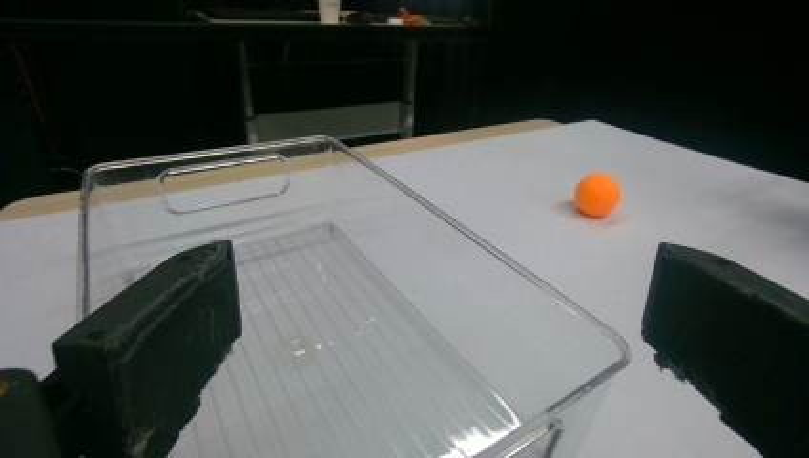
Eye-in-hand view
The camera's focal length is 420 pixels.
1. How far should the jaws open to grab the small round orange plastic ball, in centimetres? Roughly is fine. Just the number.
4
2. From where this photo was taken, how far away is the small round orange plastic ball, in centimetres? Roughly is fine. Just the number.
39
